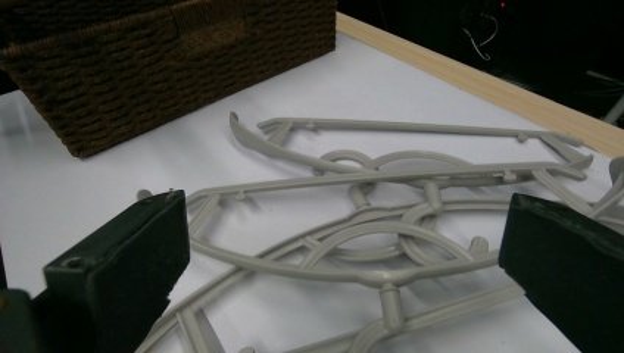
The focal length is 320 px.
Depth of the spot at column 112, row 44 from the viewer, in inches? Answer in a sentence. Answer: From where the picture was taken, the spot at column 112, row 44 is about 12.0 in away.
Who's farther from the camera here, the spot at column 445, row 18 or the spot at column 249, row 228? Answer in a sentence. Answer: Comparing how far the spot at column 445, row 18 and the spot at column 249, row 228 are from the camera, the farther is the spot at column 445, row 18.
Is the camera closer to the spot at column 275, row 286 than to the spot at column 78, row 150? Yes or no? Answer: yes
